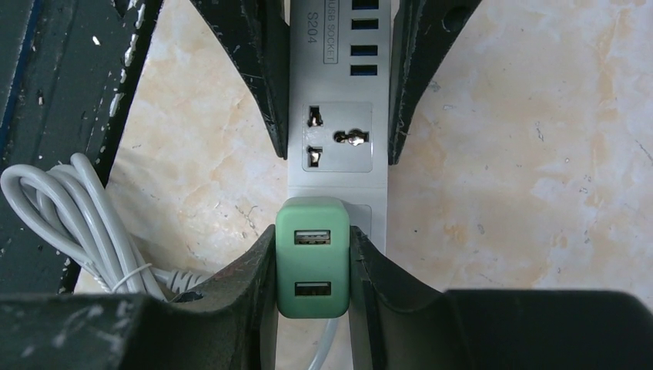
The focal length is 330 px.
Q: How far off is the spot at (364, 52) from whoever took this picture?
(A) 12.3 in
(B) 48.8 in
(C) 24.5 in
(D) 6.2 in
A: D
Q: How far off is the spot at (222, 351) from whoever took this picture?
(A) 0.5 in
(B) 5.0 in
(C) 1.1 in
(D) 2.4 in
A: D
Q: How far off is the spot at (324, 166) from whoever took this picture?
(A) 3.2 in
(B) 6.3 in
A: B
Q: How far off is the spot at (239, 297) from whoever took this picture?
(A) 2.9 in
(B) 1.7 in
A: A
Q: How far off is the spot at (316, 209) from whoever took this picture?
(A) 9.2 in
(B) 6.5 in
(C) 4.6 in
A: C
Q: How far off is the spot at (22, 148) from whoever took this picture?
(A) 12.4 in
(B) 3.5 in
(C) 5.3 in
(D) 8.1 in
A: D
